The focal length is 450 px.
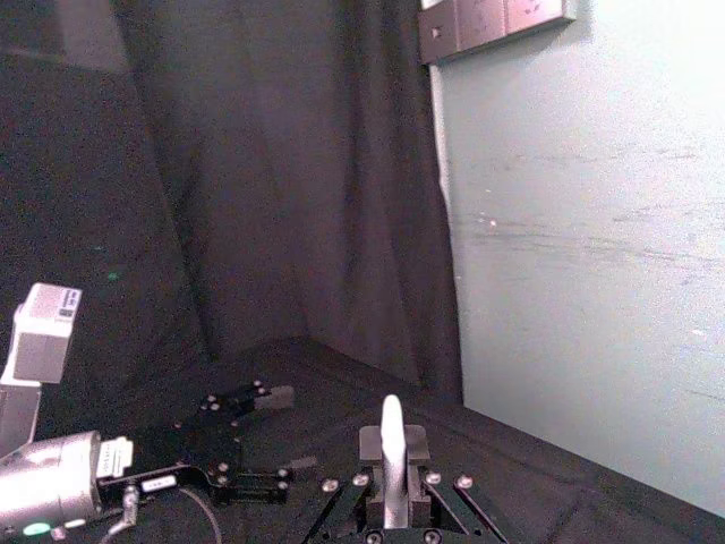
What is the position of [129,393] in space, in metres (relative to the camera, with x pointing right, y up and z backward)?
(-0.374, -0.195, -0.713)

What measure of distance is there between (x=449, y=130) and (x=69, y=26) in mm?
617

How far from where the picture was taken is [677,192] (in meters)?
0.586

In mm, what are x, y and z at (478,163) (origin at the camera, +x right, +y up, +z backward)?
(213, 199, -813)

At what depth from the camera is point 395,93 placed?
81.7 cm

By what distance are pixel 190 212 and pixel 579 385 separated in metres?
0.720

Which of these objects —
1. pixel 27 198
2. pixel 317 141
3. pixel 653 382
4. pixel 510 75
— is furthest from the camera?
pixel 317 141

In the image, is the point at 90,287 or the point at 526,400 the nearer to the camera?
the point at 90,287

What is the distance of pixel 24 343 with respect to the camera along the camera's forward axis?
0.782ft

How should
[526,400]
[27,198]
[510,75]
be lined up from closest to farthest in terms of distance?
[27,198] < [510,75] < [526,400]

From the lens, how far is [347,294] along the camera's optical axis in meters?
0.889

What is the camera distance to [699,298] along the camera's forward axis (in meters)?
0.595

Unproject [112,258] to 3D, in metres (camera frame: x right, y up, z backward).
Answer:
(-0.383, 0.021, -0.681)

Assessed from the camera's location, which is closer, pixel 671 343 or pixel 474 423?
pixel 474 423

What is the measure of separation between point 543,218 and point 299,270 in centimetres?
44.3

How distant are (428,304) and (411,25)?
517 mm

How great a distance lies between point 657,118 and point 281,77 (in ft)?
1.862

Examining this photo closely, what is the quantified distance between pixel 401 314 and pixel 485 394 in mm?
245

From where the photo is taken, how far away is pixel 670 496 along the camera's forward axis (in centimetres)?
37.7

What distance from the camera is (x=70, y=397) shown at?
68.6 centimetres

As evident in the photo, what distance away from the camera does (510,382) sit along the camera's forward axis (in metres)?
0.873

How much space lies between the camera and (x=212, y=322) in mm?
798

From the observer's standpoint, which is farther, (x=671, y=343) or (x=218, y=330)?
(x=218, y=330)
